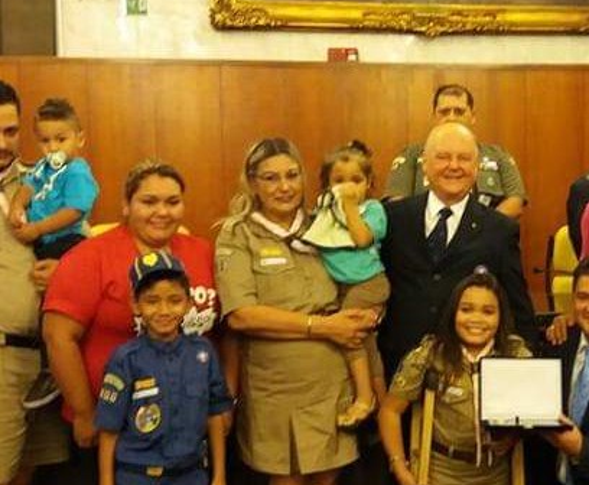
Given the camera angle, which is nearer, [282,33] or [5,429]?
[5,429]

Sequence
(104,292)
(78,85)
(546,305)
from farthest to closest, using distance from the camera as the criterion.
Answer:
(78,85) > (546,305) > (104,292)

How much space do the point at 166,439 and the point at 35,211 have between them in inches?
30.0

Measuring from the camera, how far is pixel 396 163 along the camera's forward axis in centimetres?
460

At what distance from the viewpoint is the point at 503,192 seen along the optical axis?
4622mm

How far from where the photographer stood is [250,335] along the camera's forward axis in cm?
286

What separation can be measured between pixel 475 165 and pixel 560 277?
6.61 ft

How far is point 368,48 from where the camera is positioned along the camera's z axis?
21.3ft

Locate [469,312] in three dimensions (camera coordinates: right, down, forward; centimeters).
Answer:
(48, 19, 274)

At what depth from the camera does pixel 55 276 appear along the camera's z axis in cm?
272

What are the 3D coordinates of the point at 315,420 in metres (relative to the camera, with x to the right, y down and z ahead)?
(0.06, 0.50, 2.82)

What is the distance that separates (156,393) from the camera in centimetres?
262

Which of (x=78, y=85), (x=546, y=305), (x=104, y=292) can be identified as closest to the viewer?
(x=104, y=292)

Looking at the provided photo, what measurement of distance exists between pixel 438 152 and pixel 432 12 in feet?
12.4

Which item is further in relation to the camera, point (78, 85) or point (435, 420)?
point (78, 85)

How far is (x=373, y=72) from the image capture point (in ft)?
19.6

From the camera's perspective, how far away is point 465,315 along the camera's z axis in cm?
274

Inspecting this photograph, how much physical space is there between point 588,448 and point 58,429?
1528 millimetres

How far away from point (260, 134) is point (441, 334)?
3339 millimetres

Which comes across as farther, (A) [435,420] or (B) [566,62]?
(B) [566,62]

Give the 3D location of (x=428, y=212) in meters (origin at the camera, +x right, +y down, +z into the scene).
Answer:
(0.39, -0.09, 2.94)

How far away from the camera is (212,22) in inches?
251

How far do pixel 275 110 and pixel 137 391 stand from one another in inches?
139
